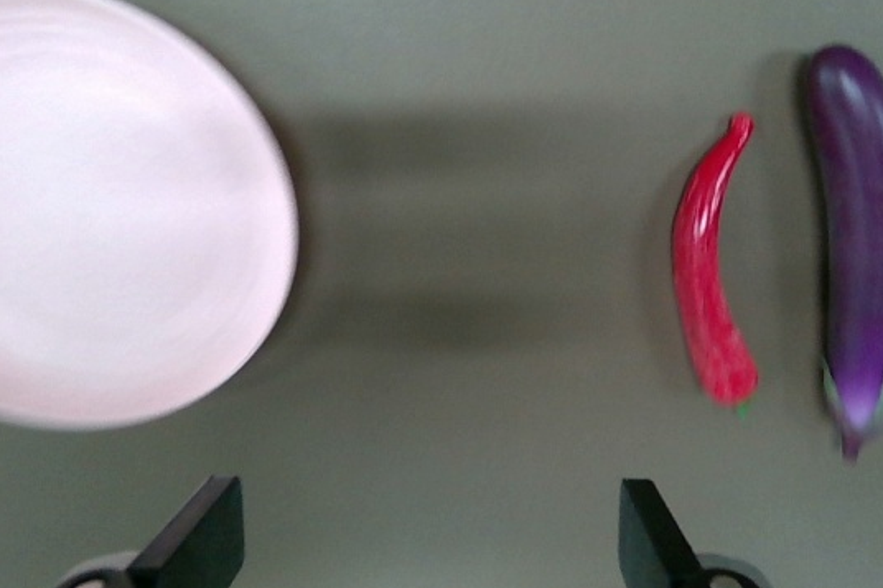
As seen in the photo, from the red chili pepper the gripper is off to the left.
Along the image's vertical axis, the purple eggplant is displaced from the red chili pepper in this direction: up.
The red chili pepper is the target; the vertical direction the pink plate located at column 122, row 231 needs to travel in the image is down.
